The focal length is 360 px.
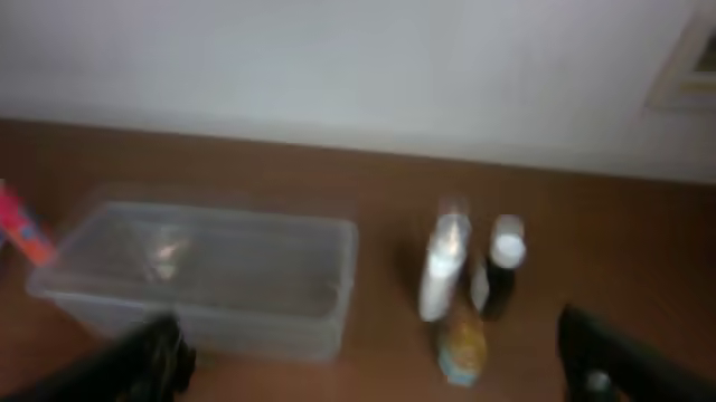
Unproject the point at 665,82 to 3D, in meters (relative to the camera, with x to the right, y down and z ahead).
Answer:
(0.461, -0.175, 0.535)

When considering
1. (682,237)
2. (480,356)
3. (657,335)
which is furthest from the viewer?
(682,237)

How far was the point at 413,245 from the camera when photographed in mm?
506

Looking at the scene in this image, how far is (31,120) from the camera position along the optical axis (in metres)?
0.748

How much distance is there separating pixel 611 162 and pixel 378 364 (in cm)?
55.6

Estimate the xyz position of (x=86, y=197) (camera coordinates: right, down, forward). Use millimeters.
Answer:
(-430, -4, 577)

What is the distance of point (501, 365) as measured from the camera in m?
0.386

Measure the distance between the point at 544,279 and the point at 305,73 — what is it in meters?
0.491

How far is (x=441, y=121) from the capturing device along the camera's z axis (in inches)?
25.60

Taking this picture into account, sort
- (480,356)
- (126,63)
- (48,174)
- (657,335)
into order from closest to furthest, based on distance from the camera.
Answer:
(480,356) → (657,335) → (48,174) → (126,63)

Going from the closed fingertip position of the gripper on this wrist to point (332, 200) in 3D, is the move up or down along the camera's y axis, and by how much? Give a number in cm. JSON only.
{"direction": "up", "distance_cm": 3.4}

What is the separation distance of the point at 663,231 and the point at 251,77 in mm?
705

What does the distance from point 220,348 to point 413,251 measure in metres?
0.265

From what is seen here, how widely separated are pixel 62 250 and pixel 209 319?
0.178 m

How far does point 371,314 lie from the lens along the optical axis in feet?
1.409

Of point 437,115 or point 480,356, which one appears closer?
point 480,356

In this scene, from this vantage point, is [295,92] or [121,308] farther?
[295,92]

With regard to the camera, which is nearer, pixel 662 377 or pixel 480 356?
pixel 662 377

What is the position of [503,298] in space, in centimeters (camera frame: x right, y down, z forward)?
(16.9, 11.3, 41.1)

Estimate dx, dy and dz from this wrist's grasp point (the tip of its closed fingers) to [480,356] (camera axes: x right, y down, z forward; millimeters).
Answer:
(123, 119, 259)

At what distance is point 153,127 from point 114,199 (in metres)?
0.220

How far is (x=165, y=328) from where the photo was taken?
0.276ft

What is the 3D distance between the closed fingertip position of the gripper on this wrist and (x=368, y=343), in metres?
0.334

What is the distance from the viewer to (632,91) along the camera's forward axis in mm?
555

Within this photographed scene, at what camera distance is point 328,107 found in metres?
0.672

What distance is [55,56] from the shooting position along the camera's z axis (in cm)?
69.3

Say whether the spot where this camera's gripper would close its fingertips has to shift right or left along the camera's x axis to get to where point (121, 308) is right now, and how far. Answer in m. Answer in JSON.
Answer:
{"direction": "left", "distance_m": 0.241}
